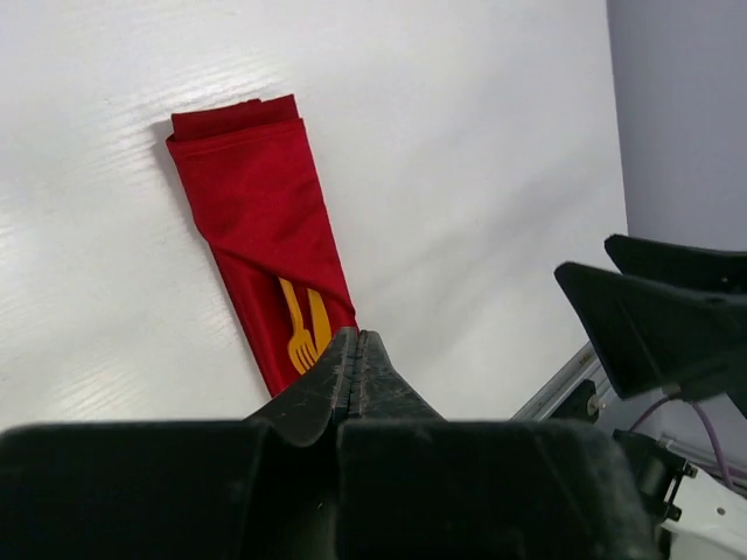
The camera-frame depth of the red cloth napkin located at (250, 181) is 284 mm.
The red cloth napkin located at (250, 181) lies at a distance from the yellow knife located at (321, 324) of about 115 mm.
